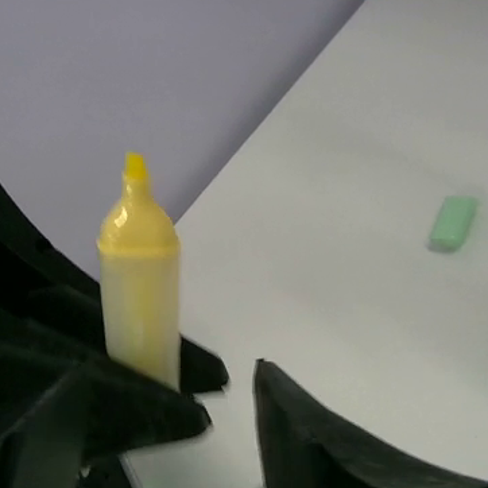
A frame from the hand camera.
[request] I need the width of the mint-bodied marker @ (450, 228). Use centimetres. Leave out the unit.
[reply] 2.6
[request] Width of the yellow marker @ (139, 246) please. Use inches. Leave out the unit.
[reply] 0.8
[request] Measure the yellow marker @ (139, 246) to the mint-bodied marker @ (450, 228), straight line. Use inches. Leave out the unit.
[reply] 13.6
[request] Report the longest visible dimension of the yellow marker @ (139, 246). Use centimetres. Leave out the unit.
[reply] 6.3
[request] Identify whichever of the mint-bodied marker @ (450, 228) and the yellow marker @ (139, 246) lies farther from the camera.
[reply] mint-bodied marker
